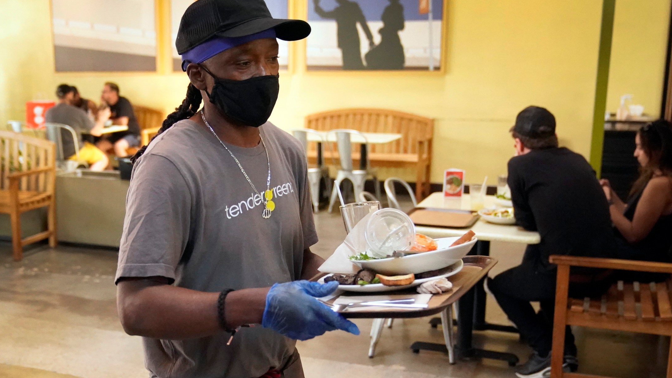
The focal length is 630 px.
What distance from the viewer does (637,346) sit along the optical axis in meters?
3.47

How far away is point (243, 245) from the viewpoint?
1172 mm

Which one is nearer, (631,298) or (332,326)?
(332,326)

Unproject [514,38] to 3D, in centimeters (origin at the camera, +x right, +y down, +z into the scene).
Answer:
(201, -170, 711)

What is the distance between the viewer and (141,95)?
8.80 m

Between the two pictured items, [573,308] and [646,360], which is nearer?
[573,308]

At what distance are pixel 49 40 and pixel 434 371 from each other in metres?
8.27

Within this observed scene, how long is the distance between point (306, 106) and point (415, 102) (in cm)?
142

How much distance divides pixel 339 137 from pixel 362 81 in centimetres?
159

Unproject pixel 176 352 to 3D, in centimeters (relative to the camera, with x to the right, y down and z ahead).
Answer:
(-31, 32, 122)

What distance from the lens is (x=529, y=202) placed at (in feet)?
9.48

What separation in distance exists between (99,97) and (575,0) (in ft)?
21.1

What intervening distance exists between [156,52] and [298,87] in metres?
2.16

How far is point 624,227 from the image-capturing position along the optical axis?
3.15m

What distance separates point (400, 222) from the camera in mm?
1329

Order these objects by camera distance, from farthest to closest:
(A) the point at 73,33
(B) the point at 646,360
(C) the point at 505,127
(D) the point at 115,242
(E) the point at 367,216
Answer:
(A) the point at 73,33, (C) the point at 505,127, (D) the point at 115,242, (B) the point at 646,360, (E) the point at 367,216

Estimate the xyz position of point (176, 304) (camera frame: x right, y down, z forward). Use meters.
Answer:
(-0.26, 0.19, 1.02)

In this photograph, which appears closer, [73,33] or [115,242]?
[115,242]

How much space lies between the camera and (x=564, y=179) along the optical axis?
2.82 metres

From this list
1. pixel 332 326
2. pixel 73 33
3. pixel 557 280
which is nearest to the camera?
pixel 332 326

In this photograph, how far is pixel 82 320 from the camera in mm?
3702

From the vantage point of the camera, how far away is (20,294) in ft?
13.5

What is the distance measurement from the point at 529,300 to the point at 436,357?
1.92 ft
